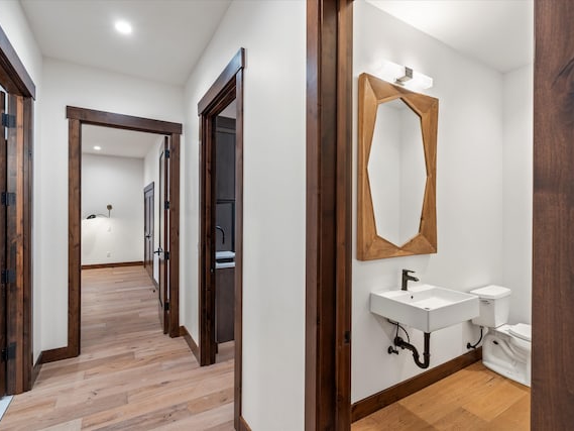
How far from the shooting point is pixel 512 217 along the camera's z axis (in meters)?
2.80

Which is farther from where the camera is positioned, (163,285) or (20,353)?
(163,285)

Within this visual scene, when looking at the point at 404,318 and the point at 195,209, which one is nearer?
the point at 404,318

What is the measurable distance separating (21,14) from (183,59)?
42.9 inches

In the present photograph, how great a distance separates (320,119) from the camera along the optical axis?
3.78 feet

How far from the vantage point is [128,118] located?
117 inches

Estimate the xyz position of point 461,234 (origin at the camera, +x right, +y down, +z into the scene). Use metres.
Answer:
(1.43, 0.16, 2.53)

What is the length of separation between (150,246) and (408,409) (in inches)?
204

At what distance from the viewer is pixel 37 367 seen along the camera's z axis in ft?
8.15

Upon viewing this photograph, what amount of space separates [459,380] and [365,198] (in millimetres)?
1670

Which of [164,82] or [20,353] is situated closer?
[20,353]

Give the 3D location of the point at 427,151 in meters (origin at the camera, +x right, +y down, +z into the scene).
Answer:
(1.04, -0.47, 2.28)

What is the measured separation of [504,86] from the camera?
2817mm

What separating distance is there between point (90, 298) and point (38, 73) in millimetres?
3398

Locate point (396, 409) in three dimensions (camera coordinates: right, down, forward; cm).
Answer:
(73, 128, 204)

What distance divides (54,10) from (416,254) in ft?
9.89

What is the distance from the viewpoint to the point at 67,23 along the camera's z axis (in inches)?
86.9

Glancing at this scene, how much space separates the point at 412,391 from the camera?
2.19 m

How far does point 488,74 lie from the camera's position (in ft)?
8.88

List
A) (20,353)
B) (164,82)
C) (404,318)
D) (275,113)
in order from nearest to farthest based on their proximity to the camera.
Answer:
(275,113) < (404,318) < (20,353) < (164,82)

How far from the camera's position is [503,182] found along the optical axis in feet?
9.36

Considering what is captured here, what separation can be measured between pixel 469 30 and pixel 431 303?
196cm

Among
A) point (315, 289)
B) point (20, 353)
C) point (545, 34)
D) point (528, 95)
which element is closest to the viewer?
point (545, 34)
